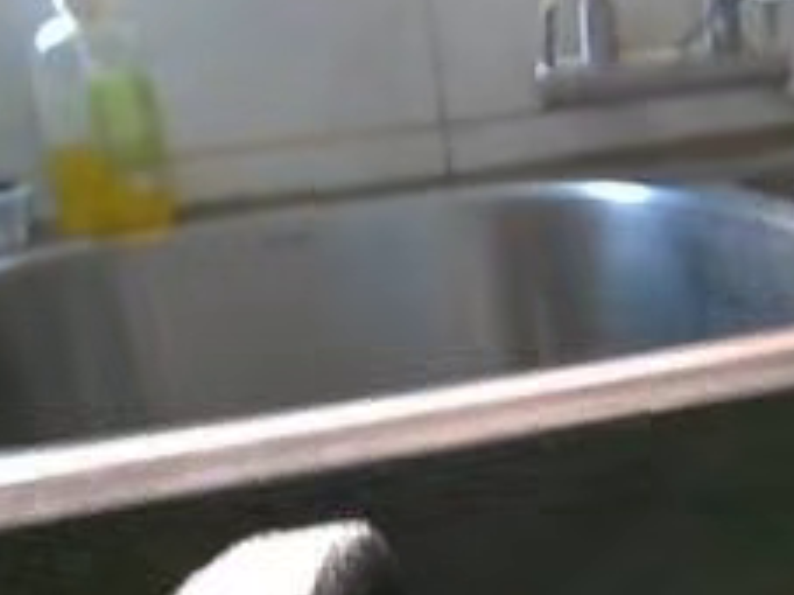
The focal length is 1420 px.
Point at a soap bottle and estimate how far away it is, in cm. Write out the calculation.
Pixel: (92, 82)
Opposite edges: (32, 83), (143, 65)
Span in the image = sqrt((143 - 32)^2 + (83 - 65)^2) = 112 px
Actual span ≈ 6.6 cm
Distance = focal length * actual span / span in the image = 1420 * 6.6 / 112 = 83.7 cm
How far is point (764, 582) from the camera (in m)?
0.458
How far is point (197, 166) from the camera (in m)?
0.935
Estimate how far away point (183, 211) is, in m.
0.924
